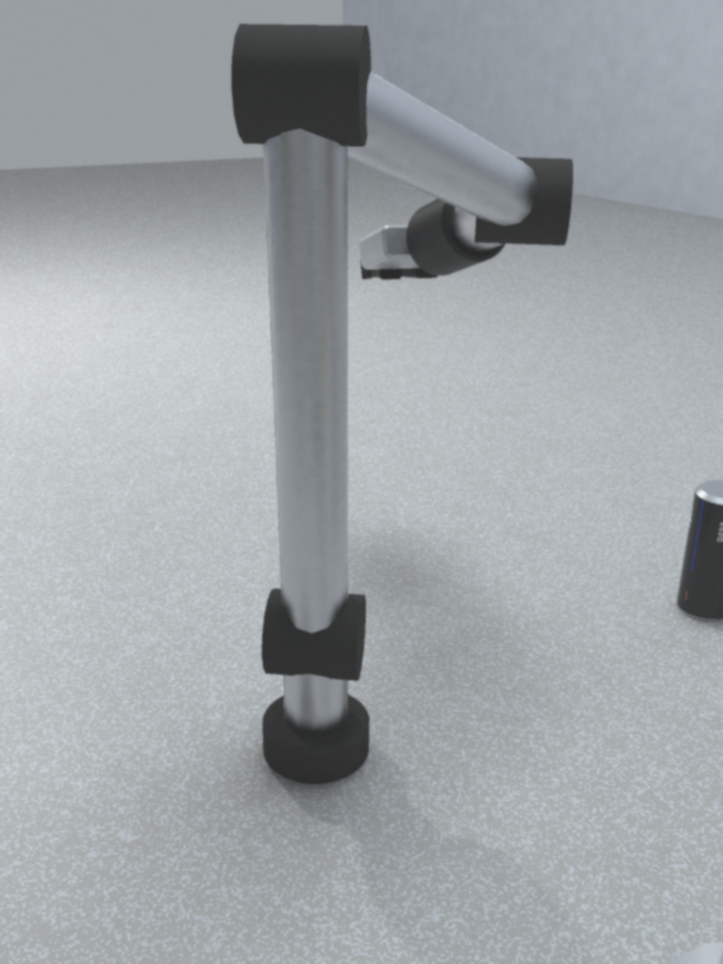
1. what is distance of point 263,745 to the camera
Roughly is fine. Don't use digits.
Seventy-seven centimetres
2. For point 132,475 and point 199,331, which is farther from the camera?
Point 199,331
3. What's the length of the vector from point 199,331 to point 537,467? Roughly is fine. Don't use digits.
Eighty-seven centimetres
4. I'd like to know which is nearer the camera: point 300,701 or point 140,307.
Point 300,701
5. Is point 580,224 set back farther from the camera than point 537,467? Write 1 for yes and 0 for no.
1
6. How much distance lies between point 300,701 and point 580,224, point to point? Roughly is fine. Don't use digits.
Two hundred seventy-eight centimetres
